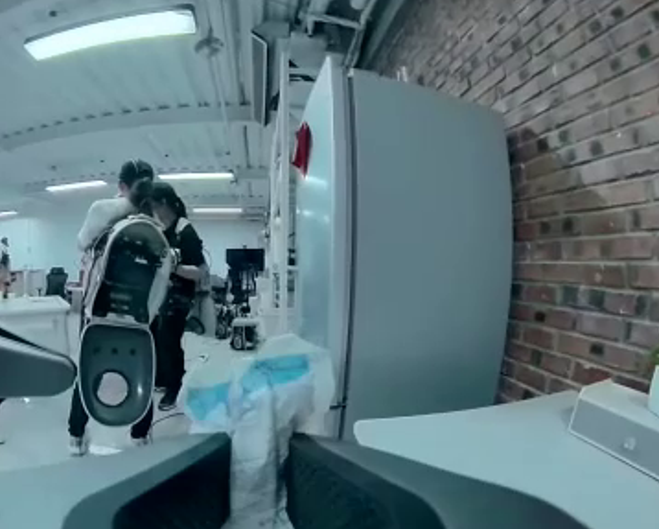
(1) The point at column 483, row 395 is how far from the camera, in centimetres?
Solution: Approximately 72.9 centimetres.
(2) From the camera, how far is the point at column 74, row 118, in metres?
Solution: 2.342 metres, roughly.
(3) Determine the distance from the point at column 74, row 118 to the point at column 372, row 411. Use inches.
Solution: Roughly 164.5 inches in a straight line.
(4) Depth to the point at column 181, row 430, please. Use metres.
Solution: Somewhere near 1.314 metres.
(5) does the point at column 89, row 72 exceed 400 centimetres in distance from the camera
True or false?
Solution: false
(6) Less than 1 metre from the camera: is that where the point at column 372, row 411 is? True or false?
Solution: true
